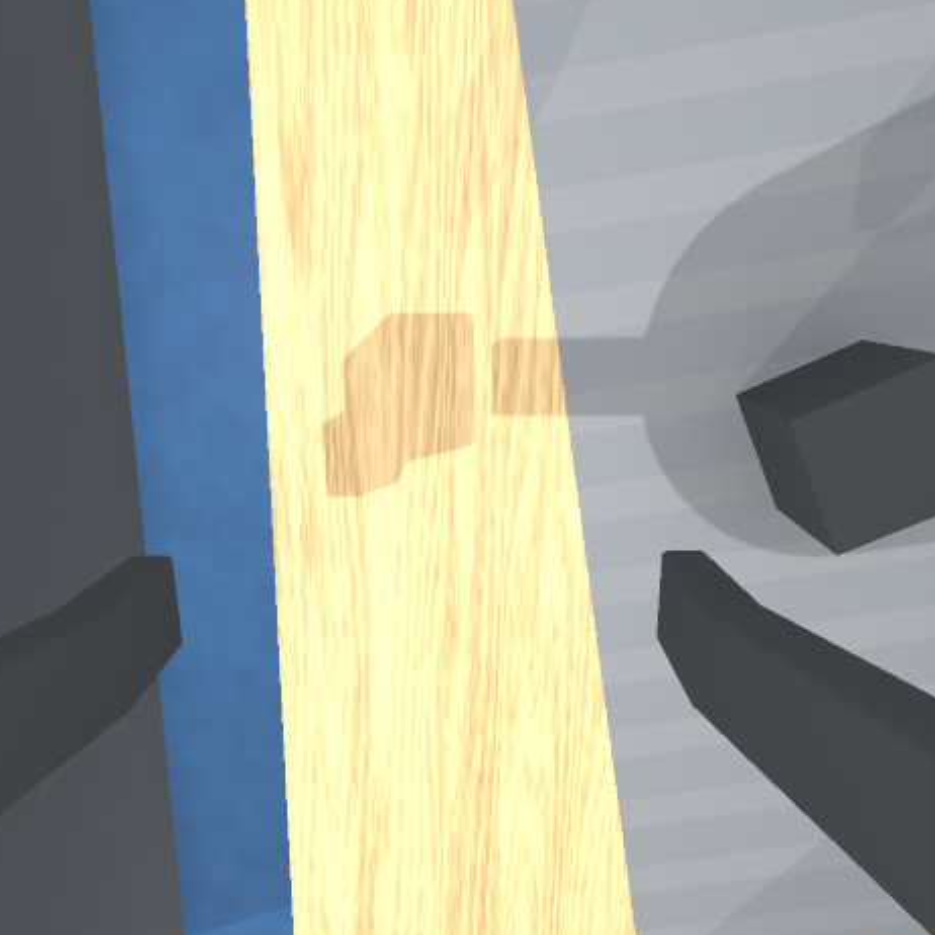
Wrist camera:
how far in front of the tool tip is the block, along the approach
Use millimeters. Answer: 33 millimeters
Before grasping, in my camera's picture, do I need to go up or down to point straight at the surface at (472, 67)? Answer: up
Which way should I jog the tool to line it up with the block, left or right? Answer: right
